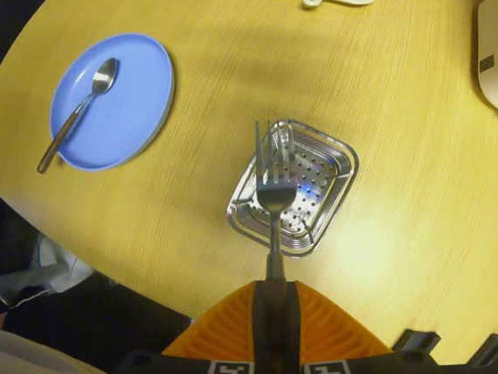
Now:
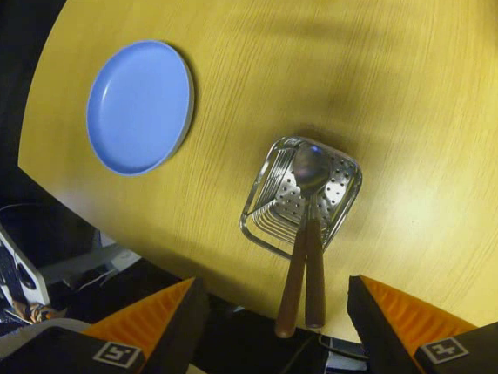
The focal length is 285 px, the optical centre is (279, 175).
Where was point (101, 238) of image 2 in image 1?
[40, 256]
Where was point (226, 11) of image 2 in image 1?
[216, 16]
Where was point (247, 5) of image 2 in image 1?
[238, 13]
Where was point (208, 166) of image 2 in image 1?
[179, 164]
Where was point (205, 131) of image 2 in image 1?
[180, 128]
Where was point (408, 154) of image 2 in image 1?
[384, 158]
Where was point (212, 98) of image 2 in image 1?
[192, 96]
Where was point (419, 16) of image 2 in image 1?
[396, 37]
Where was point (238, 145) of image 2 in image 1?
[215, 144]
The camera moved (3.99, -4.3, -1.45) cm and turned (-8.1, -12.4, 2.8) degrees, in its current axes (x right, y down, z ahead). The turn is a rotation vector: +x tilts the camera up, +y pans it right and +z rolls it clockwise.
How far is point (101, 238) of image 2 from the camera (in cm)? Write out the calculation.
In image 1: (40, 256)
Lens distortion: too large to triangulate
Depth ≈ 149.4 cm
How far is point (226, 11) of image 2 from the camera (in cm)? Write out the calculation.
In image 1: (216, 16)
Lens distortion: too large to triangulate
Depth ≈ 32.0 cm
